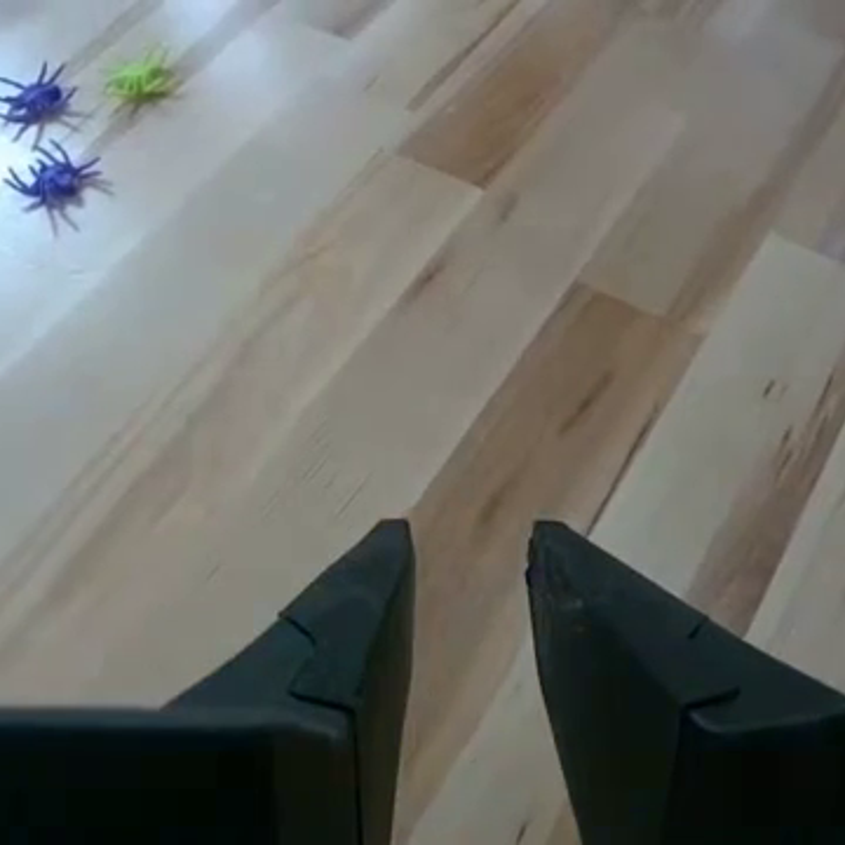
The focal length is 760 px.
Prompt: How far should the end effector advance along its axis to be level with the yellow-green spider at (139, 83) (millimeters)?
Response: 234mm ahead.

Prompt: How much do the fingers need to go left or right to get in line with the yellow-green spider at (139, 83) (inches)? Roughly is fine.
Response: About 5in left.

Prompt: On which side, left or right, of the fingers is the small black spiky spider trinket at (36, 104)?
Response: Left for the small black spiky spider trinket at (36, 104).

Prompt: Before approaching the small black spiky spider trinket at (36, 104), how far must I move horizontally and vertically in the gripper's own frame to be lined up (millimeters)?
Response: To center the small black spiky spider trinket at (36, 104) on the tool axis, the gripper moves 159mm left and 74mm up.

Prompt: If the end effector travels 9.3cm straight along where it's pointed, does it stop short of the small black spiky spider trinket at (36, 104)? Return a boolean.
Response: true

